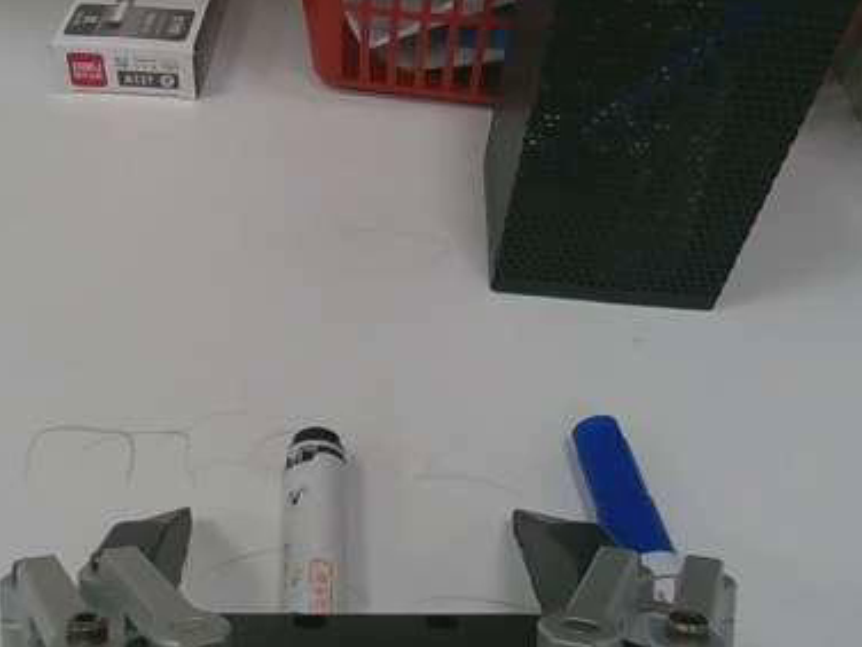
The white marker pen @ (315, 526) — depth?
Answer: Estimated at 21.3 cm.
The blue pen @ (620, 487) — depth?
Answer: Estimated at 22.3 cm.
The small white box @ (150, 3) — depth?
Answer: Estimated at 37.4 cm.
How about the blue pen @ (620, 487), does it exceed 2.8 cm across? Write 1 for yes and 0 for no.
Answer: 0
